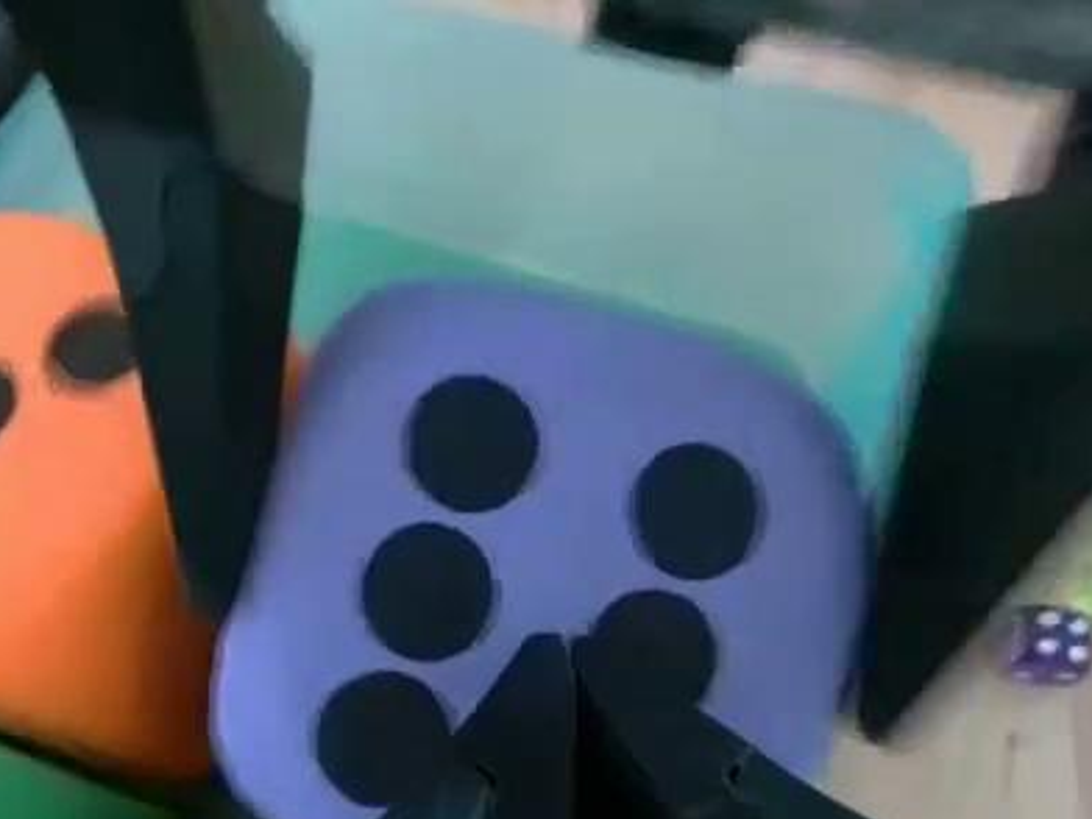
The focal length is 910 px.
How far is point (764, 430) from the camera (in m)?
0.109
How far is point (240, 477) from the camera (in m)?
0.106
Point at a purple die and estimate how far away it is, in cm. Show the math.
Location: (1054, 630)
Endpoints: (1051, 605), (1051, 683)
Apparent size = 683 - 605 = 78 px
Real size ≈ 1.6 cm
Depth = focal length · real size / apparent size = 910 · 1.6 / 78 = 18.7 cm
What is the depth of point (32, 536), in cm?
11.8
